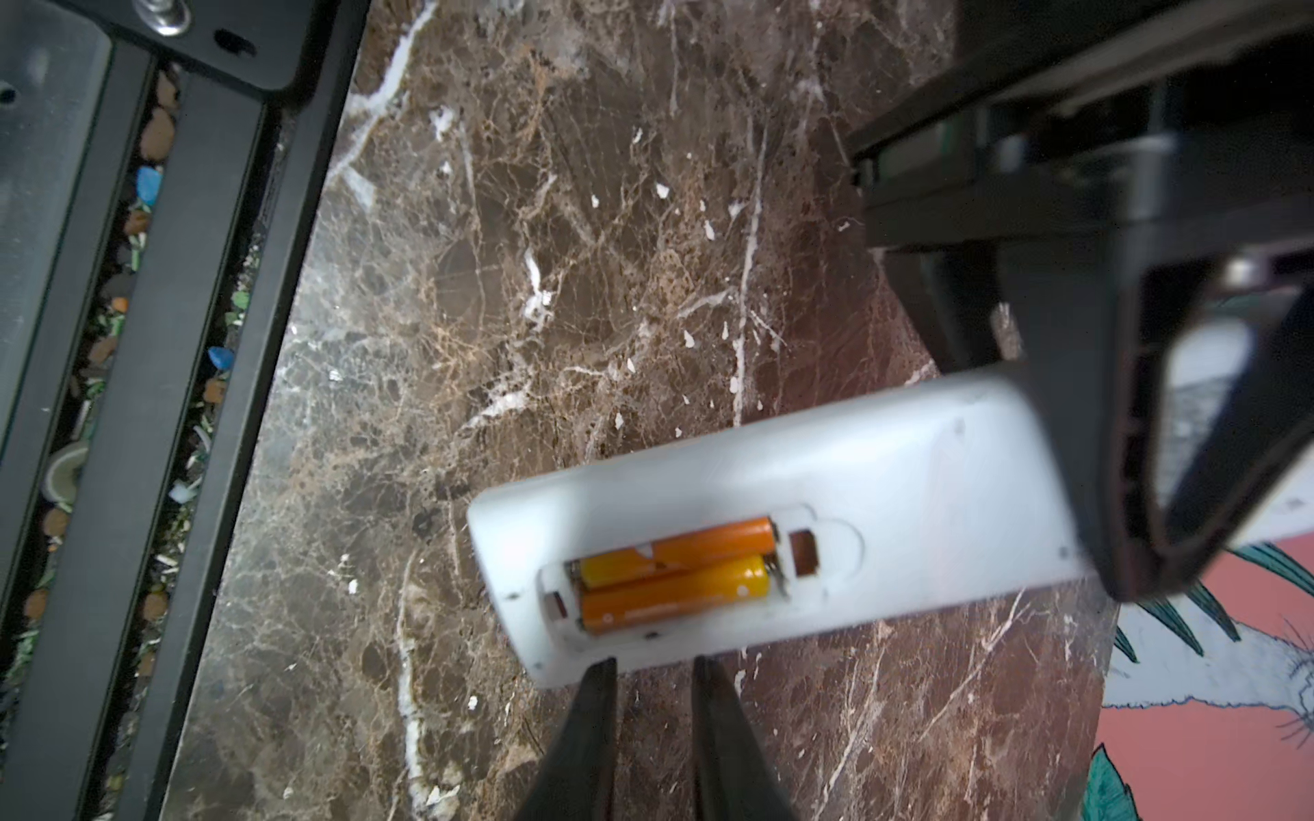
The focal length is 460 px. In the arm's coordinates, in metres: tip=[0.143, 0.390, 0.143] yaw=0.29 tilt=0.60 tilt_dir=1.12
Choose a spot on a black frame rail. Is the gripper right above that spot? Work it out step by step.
Black frame rail: at (178, 355)
Going straight down, the gripper lands at: (624, 659)
Offset right in the picture ≈ -0.116 m
Offset up in the picture ≈ 0.071 m
Picture right, in the arm's axes = (cos(yaw), sin(yaw)) = (cos(0.29), sin(0.29)) = (0.958, 0.286)
Picture up, in the arm's axes = (-sin(yaw), cos(yaw)) = (-0.286, 0.958)
Move = offset right · picture right + offset up · picture up = -0.116 · (0.958, 0.286) + 0.071 · (-0.286, 0.958) = (-0.131, 0.035) m
Goal = tip + move = (0.143, 0.390) + (-0.131, 0.035) = (0.012, 0.425) m
Distance to move = √((-0.131)² + 0.035²) = 0.136 m
Lined up (within 0.02 m)? 0.136 ≥ 0.02, so no
